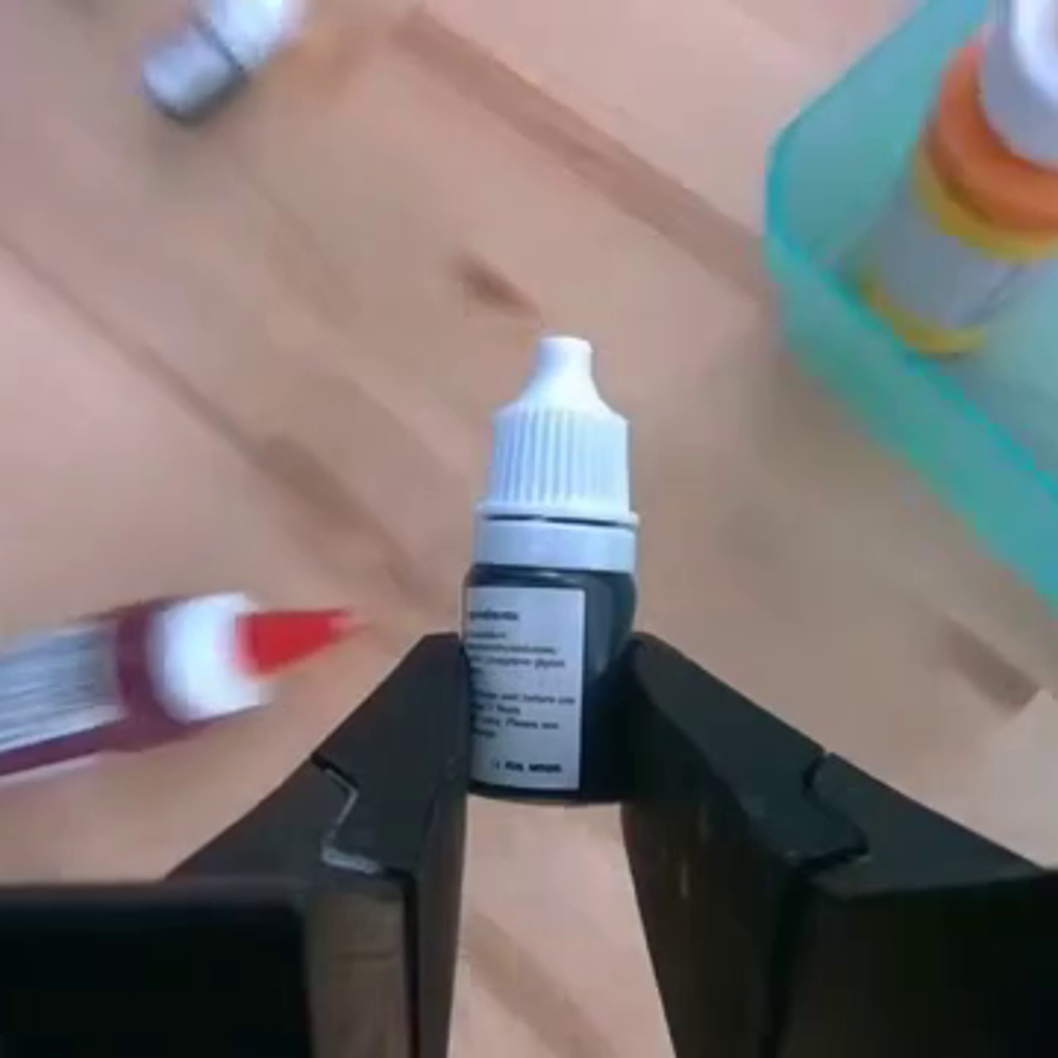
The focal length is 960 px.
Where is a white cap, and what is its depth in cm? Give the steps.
Pixel: (559, 501)
Opposite edges: (495, 448), (627, 455)
Size in the image = sqrt((627 - 495)**2 + (455 - 448)**2) = 132 px
True size ~ 1.4 cm
Distance = focal length * true size / size in the image = 960 * 1.4 / 132 = 10.2 cm
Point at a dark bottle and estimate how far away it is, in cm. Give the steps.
Pixel: (551, 574)
Opposite edges: (471, 570), (633, 570)
Size in the image = 633 - 471 = 162 px
True size ~ 1.7 cm
Distance = focal length * true size / size in the image = 960 * 1.7 / 162 = 10.1 cm
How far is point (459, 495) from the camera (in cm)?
23.8
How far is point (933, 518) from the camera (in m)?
0.213
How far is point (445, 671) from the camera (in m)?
0.095
